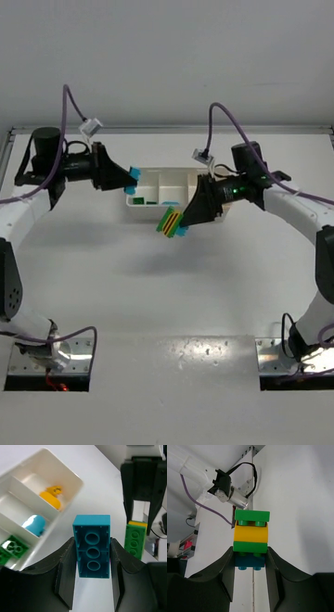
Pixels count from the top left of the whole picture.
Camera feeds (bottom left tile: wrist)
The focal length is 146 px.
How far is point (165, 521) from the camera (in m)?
0.59
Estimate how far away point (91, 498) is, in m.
0.55
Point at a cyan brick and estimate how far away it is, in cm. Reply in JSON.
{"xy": [91, 545], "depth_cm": 13.3}
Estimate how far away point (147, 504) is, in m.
0.80
